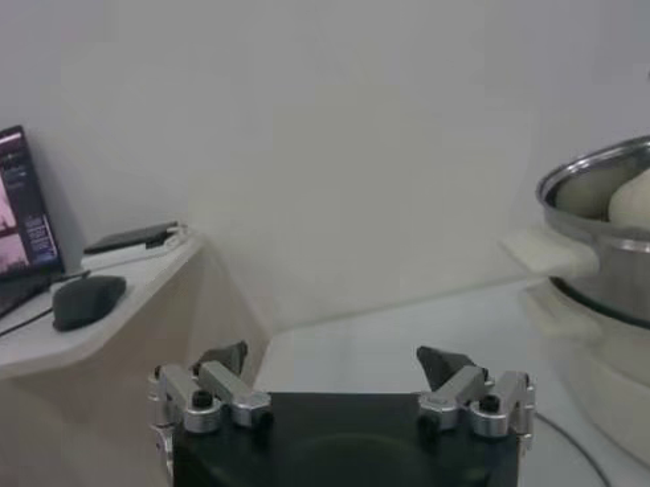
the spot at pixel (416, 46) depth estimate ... 24 in.
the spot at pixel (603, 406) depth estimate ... 15 in.
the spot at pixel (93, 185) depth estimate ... 29 in.
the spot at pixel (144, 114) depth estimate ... 27 in.
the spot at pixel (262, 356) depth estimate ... 29 in.
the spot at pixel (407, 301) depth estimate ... 29 in.
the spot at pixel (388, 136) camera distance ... 26 in.
